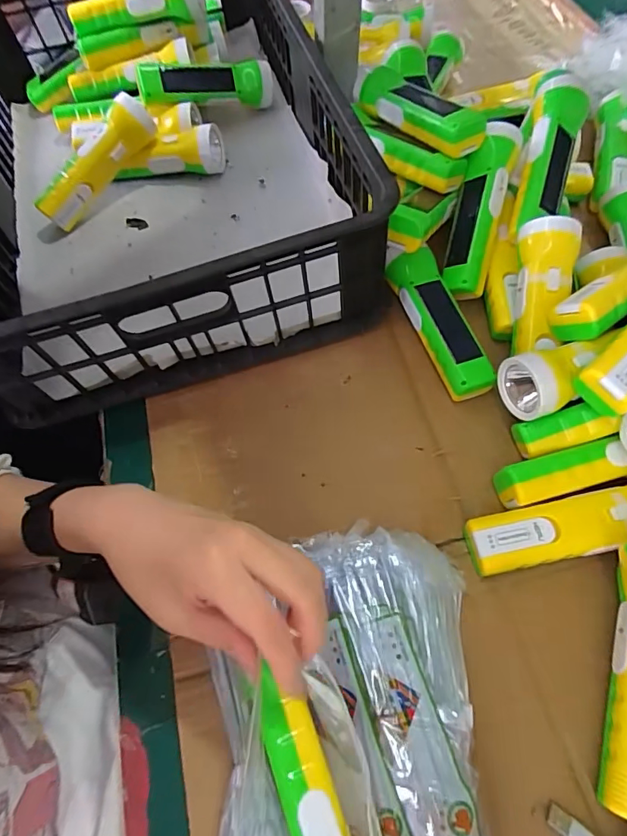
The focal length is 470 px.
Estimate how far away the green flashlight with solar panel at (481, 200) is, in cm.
47.9
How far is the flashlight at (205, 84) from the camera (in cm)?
62.0
